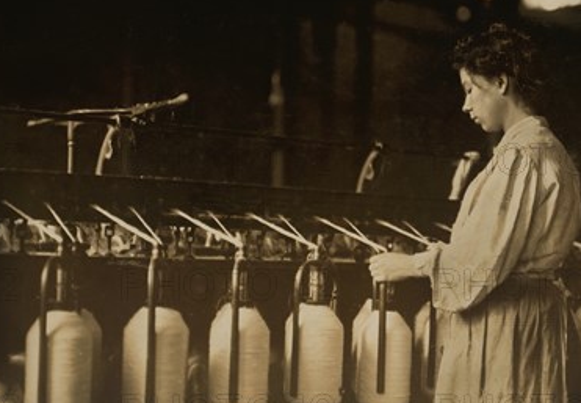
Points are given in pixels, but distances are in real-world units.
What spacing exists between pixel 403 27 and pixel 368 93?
23cm

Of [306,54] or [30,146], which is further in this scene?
[306,54]

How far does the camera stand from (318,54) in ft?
10.6

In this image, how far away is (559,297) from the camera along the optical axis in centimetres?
278

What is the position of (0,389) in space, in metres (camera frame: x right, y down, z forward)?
(-0.61, 0.40, 2.27)

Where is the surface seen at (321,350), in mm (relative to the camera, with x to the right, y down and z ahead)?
(77, 364, 2636)

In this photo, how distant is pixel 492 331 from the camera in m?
2.70

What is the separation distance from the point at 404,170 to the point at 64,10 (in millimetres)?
1140

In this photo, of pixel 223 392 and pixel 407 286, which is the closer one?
pixel 223 392

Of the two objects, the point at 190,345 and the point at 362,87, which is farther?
the point at 362,87

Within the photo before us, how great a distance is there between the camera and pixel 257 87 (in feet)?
10.3

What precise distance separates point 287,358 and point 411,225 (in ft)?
1.87

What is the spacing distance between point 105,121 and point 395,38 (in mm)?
975

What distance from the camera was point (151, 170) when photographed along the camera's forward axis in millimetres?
2894

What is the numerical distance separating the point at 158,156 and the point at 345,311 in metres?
0.66

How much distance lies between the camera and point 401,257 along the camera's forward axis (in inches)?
108

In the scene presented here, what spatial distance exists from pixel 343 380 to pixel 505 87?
862mm

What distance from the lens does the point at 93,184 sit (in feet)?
8.23

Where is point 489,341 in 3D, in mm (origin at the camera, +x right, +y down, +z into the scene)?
(499, 350, 2709)

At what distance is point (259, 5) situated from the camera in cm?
315

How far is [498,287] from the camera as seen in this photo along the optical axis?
2.68 m
